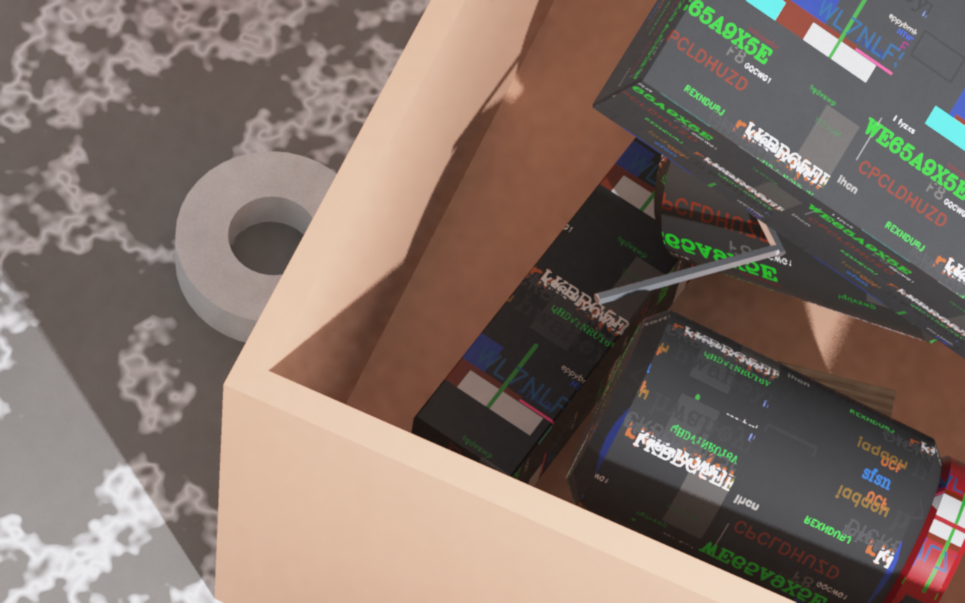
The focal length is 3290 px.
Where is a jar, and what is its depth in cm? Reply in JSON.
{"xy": [768, 472], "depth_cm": 102.1}
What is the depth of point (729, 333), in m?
1.190
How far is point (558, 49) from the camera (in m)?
1.239
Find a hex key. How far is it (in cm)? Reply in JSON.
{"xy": [696, 270], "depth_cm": 106.6}
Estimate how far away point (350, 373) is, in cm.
114.3
